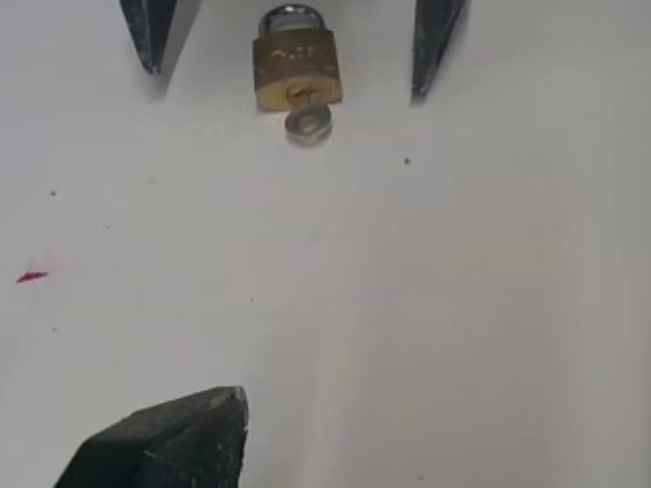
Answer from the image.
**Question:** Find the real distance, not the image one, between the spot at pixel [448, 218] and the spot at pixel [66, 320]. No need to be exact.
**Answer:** Roughly 9 cm

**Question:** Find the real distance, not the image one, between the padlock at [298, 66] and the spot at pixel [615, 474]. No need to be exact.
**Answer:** Roughly 14 cm

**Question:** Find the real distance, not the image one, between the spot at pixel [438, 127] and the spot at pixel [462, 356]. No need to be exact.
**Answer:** Roughly 7 cm

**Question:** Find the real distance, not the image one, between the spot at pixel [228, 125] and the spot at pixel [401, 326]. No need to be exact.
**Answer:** Roughly 8 cm

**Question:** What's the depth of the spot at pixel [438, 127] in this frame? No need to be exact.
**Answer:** Roughly 22 cm

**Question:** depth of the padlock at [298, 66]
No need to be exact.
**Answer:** Roughly 22 cm

